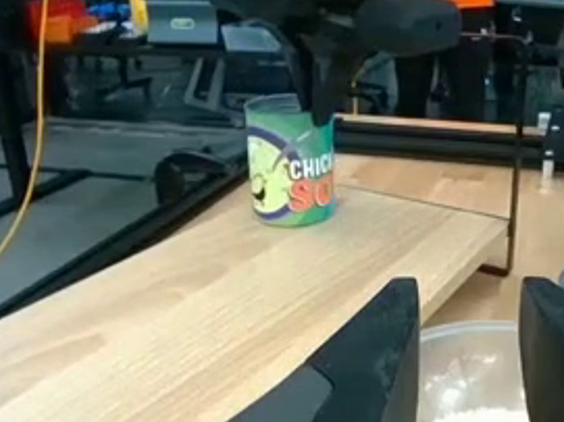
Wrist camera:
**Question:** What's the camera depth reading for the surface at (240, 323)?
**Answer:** ~381 mm

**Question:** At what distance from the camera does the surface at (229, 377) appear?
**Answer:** ~335 mm

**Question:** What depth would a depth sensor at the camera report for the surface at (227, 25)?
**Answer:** ~2063 mm

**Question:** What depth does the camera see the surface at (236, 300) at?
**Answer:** ~403 mm

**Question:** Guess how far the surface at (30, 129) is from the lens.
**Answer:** ~3390 mm

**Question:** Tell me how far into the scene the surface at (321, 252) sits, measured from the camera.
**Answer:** ~453 mm

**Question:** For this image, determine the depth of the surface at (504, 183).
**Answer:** ~679 mm

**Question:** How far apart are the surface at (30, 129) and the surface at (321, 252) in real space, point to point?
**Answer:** ~3192 mm

